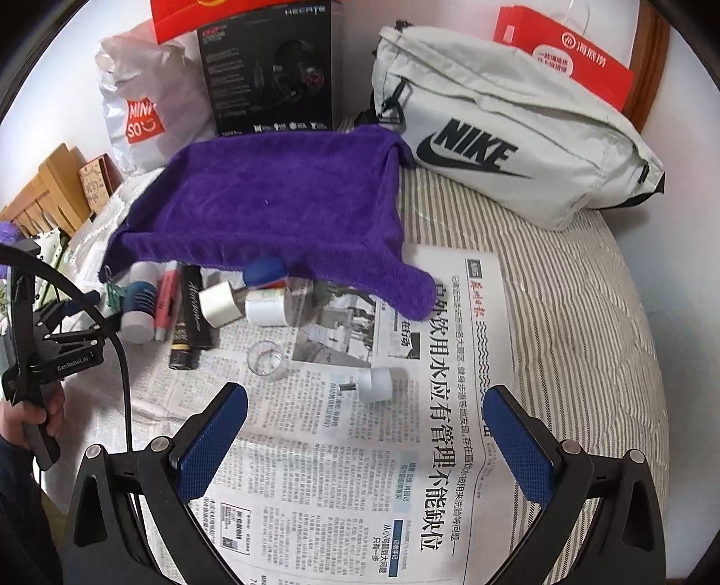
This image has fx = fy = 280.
> Tell me the distance from the viewpoint to the spot at (x=402, y=277). Give it in meters.
Measured from the camera, the spot at (x=402, y=277) is 0.203 m away.
> i need the depth for the spot at (x=156, y=335)
Give it in meters.
The spot at (x=156, y=335) appears at a camera distance of 0.198 m.
> Camera distance of the spot at (x=406, y=185) (meters)?
From the lens, the spot at (x=406, y=185) is about 0.312 m away.
> Distance of the spot at (x=514, y=251) from the lens (meters)?
Looking through the camera, the spot at (x=514, y=251) is about 0.264 m away.
> Tell me how far into the scene the spot at (x=578, y=316) sits, measured from the camera. Give it in meters.
From where the picture was taken, the spot at (x=578, y=316) is about 0.227 m away.
> In this picture, how far from the camera is the spot at (x=485, y=121) (meters)?
In camera coordinates, the spot at (x=485, y=121) has a depth of 0.228 m.
> Using depth, how far is the spot at (x=184, y=253) from the spot at (x=156, y=335) (meters)?
Taking depth into account, the spot at (x=184, y=253) and the spot at (x=156, y=335) are 0.085 m apart.
